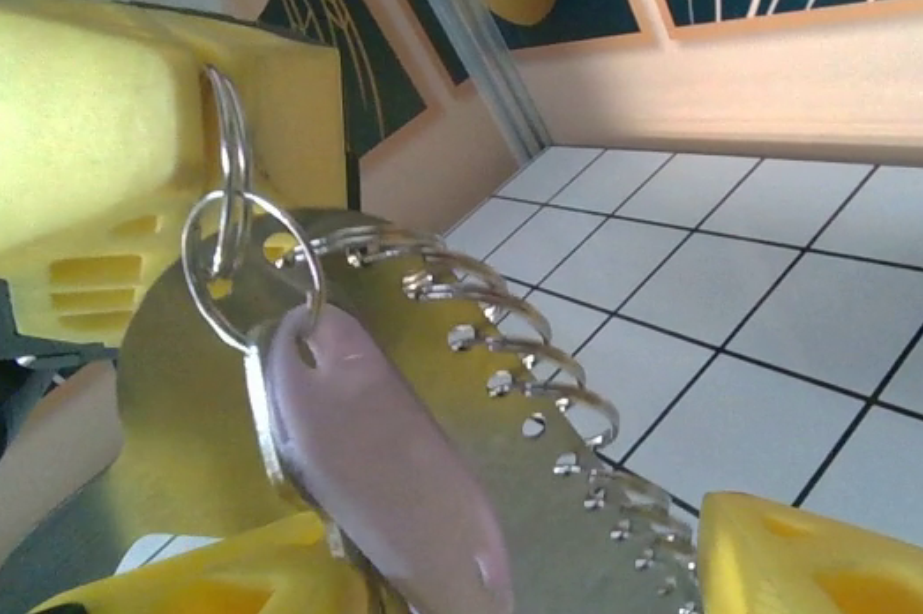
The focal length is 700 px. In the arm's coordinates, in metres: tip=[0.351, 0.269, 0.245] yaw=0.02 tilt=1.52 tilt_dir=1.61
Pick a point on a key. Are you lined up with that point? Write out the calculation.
Key: at (387, 489)
Going straight down, the gripper lands: below the image
Gap right in the image ≈ -0.007 m
Gap up in the image ≈ -0.010 m, after correcting for the viewing angle (in raw pixels, the point is above the landing spot)
Image right, in the arm's axes = (cos(yaw), sin(yaw)) = (cos(0.02), sin(0.02)) = (1.000, 0.020)
Image up, in the arm's axes = (-sin(yaw), cos(yaw)) = (-0.020, 1.000)
Move = gap right * image right + gap up * image up = -0.007 * (1.000, 0.020) + (-0.010) * (-0.020, 1.000) = (-0.007, -0.010) m
New position = tip + move = (0.351, 0.269) + (-0.007, -0.010) = (0.344, 0.259) m
Distance to move = sqrt((-0.007)^2 + (-0.010)^2) = 0.012 m
Lined up (within 0.02 m)? 0.012 < 0.02, so yes
